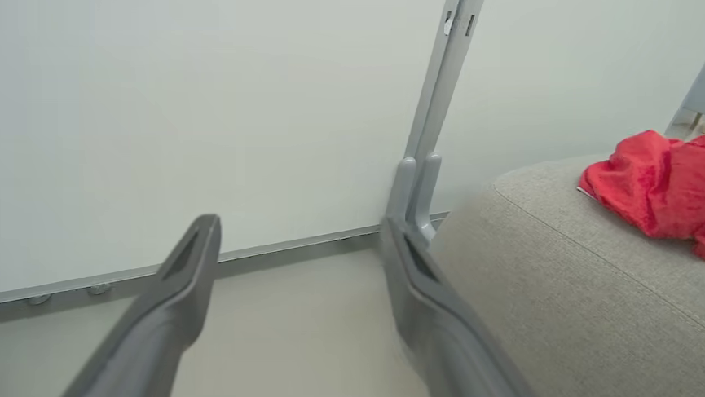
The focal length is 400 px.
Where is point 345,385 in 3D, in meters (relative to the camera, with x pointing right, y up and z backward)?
(-0.010, -0.284, -0.598)

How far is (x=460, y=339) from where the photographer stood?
7.4 cm

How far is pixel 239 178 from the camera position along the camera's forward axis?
61.9 centimetres

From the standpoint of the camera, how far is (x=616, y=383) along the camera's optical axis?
1.302 feet

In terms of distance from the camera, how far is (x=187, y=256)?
86 millimetres

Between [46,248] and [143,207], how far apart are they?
0.146 meters

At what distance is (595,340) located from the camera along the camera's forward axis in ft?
1.355

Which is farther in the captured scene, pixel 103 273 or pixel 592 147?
pixel 592 147

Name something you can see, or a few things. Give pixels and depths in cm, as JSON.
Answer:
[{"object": "white wall panel", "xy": [92, 88], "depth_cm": 44.1}]

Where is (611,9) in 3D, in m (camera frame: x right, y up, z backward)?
(0.531, 0.391, -0.897)

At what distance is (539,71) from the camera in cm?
87.7

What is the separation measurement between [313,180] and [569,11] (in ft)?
1.965

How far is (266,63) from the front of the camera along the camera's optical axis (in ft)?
1.810

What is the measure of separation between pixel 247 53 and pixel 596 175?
45.6 centimetres

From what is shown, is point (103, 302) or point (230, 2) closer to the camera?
point (230, 2)

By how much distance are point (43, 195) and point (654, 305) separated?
692 millimetres

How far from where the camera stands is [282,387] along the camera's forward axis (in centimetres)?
57.0

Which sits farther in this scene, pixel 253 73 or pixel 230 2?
pixel 253 73
